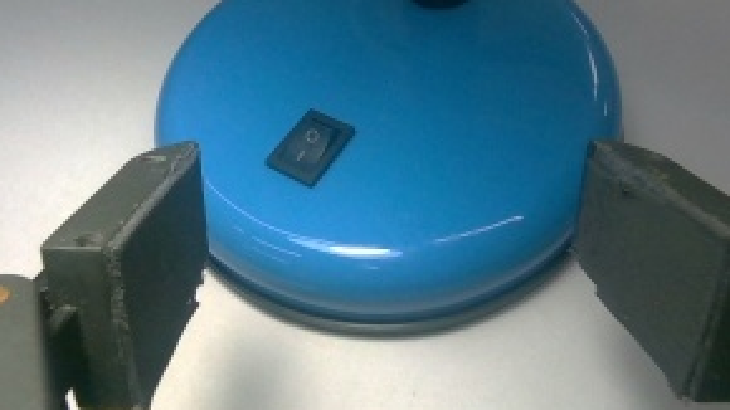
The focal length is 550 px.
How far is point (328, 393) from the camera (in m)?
0.13
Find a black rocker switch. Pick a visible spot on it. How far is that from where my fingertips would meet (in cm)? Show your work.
Where the fingertips would meet: pixel (394, 212), depth ≈ 11.2 cm
Black rocker switch: pixel (310, 149), depth ≈ 14.5 cm
Forward = object depth - fingertip depth = 14.5 - 11.2 = 3.3 cm
Right of the fingertips ≈ -2.0 cm
Down from the fingertips ≈ -1.5 cm
Straight-line distance = √(forward² + right² + down²) = √(3.3² + (-2.0)² + (-1.5)²) = 4.1 cm
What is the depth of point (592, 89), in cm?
14.8
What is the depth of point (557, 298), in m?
0.14
